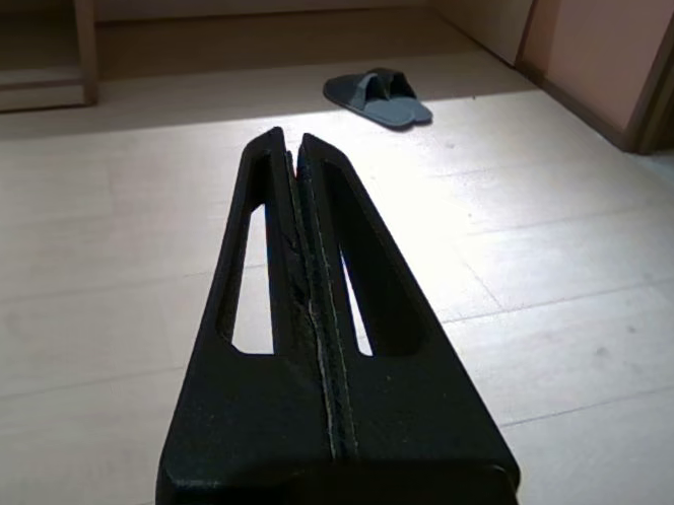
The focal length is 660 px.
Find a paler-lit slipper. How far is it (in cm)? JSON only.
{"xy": [358, 91], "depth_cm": 163.2}
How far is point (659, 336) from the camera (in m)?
1.033
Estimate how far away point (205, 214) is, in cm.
126.9
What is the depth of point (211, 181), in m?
1.364
